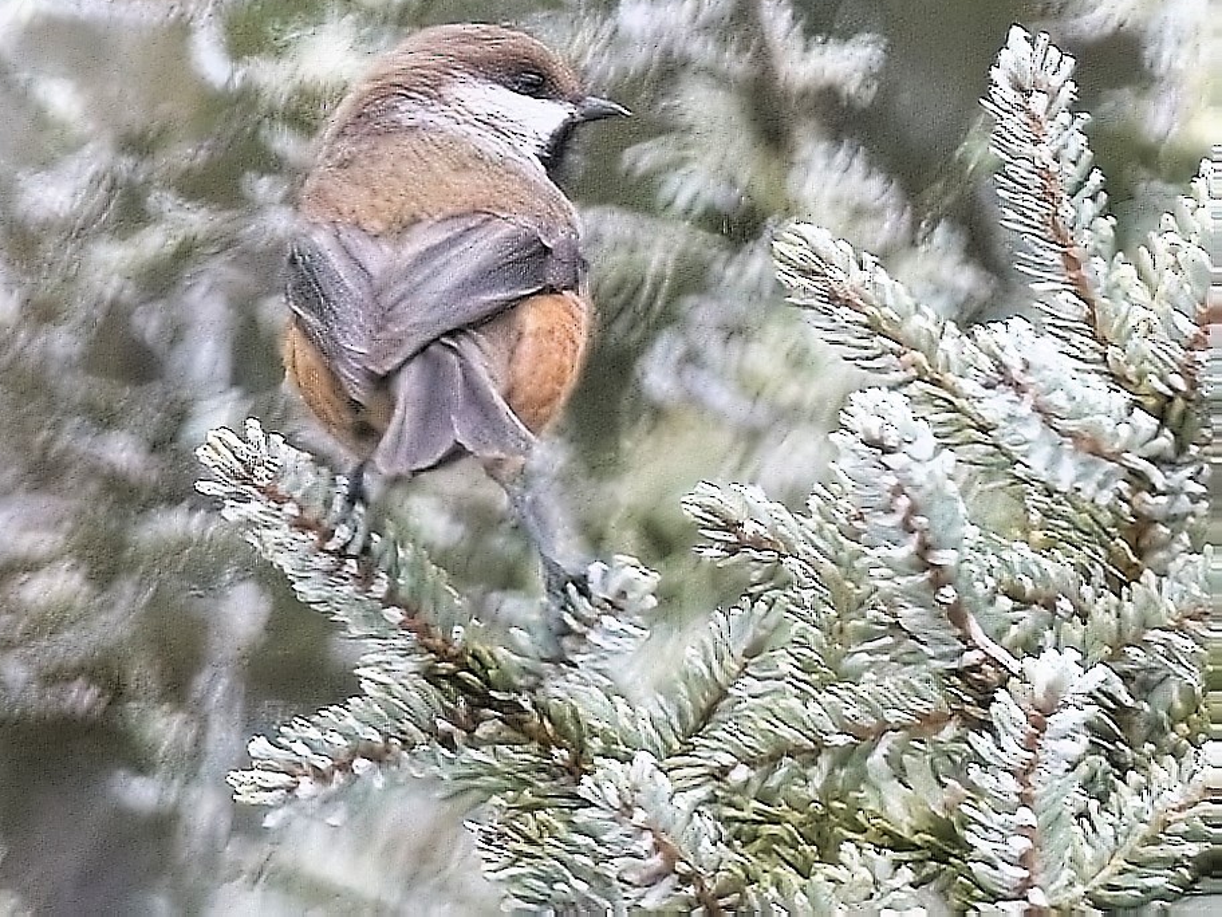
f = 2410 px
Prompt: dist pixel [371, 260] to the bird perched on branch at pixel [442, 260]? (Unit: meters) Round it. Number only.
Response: 0.01

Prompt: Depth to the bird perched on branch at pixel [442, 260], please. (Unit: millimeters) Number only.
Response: 327

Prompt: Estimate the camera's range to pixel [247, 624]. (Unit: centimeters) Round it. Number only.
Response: 43

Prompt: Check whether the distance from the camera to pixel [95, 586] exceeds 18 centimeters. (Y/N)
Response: Y

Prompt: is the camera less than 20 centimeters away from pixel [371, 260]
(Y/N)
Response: N

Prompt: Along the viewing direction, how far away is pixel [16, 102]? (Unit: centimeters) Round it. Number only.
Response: 43

